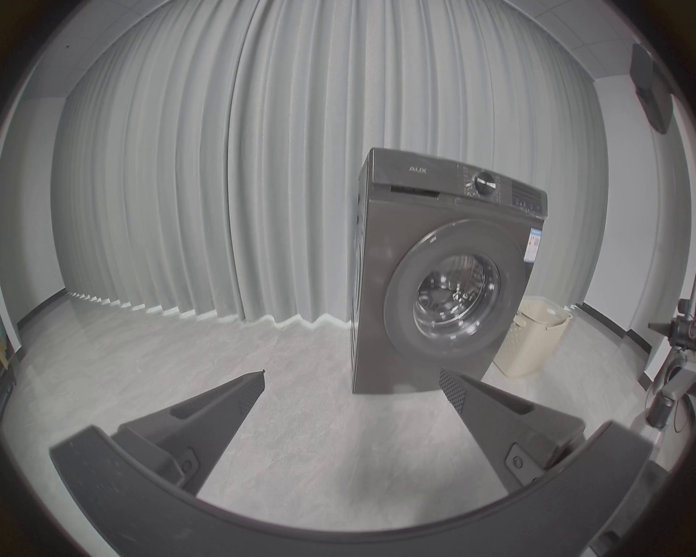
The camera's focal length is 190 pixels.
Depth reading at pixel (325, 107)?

Around 75.5 centimeters.

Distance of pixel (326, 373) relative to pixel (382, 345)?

Roughly 37.5 centimeters in a straight line.

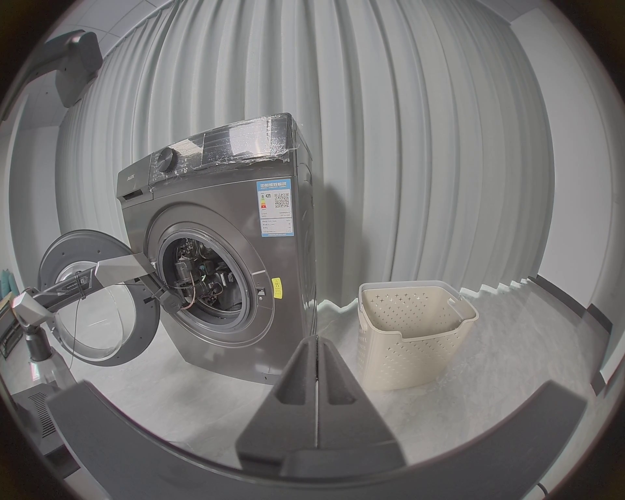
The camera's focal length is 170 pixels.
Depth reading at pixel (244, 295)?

Around 39.5 centimeters.

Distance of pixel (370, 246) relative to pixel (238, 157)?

Roughly 79.4 centimeters in a straight line.

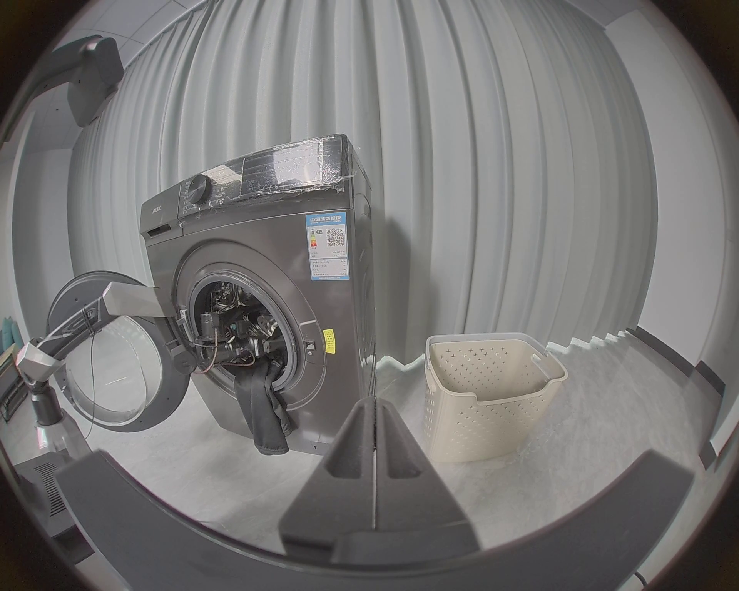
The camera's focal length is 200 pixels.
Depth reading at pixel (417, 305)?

Around 90.6 centimeters.

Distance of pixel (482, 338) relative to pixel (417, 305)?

Roughly 35.1 centimeters in a straight line.

